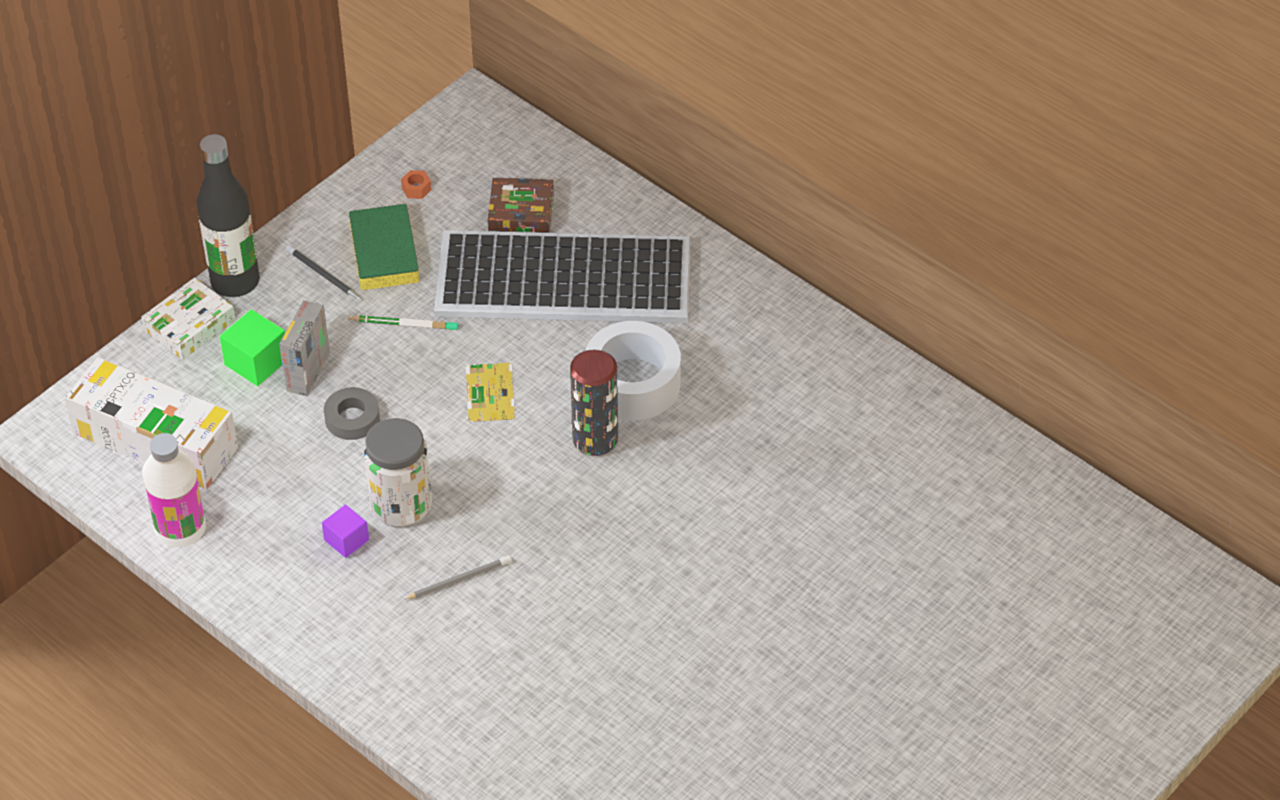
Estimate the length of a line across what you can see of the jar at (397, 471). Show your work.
True size ≈ 6.9 cm
Opposite edges: (366, 475), (428, 469)
Apparent size = √((428 − 366)² + (475 − 469)²) = 62 px
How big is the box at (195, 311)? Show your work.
True size ≈ 9.1 cm
Opposite edges: (158, 341), (218, 295)
Apparent size = √((218 − 158)² + (341 − 295)²) = 76 px
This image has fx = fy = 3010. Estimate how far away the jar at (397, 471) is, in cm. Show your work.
Distance = focal length × true size ÷ apparent size = 3010 × 6.9 ÷ 62 = 335.0 cm
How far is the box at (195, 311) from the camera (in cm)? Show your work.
Distance = focal length × true size ÷ apparent size = 3010 × 9.1 ÷ 76 = 360.4 cm
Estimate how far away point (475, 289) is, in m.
3.592
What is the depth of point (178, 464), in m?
3.283
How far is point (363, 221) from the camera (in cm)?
364.6
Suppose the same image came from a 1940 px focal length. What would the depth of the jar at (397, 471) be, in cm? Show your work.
Distance = focal length × true size ÷ apparent size = 1940 × 6.9 ÷ 62 = 215.9 cm
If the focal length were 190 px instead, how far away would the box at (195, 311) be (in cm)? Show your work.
Distance = focal length × true size ÷ apparent size = 190 × 9.1 ÷ 76 = 22.8 cm
